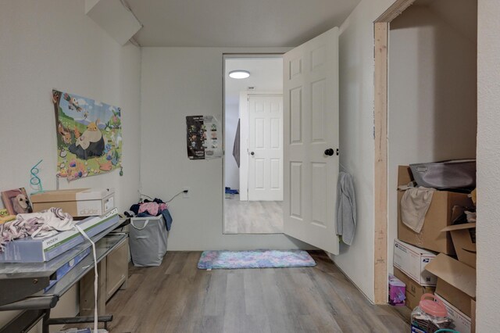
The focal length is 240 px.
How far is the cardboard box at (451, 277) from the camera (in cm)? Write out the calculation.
Endpoints: (428, 262), (475, 297)
Physical span ≈ 32.4 cm
Span in the image = √((475 - 428)² + (297 - 262)²) = 59 px
Distance = focal length × physical span / span in the image = 240 × 32.4 / 59 = 131.8 cm
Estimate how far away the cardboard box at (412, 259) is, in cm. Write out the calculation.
Endpoints: (393, 261), (436, 277)
Physical span ≈ 31.5 cm
Span in the image = √((436 - 393)² + (277 - 261)²) = 46 px
Distance = focal length × physical span / span in the image = 240 × 31.5 / 46 = 164.3 cm
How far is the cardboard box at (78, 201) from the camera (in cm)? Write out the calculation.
Endpoints: (31, 204), (114, 201)
Physical span ≈ 39.2 cm
Span in the image = √((114 - 31)² + (204 - 201)²) = 83 px
Distance = focal length × physical span / span in the image = 240 × 39.2 / 83 = 113.3 cm
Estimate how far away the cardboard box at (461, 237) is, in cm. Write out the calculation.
Endpoints: (460, 205), (461, 262)
Physical span ≈ 32.1 cm
Span in the image = √((461 - 460)² + (262 - 205)²) = 57 px
Distance = focal length × physical span / span in the image = 240 × 32.1 / 57 = 135.2 cm
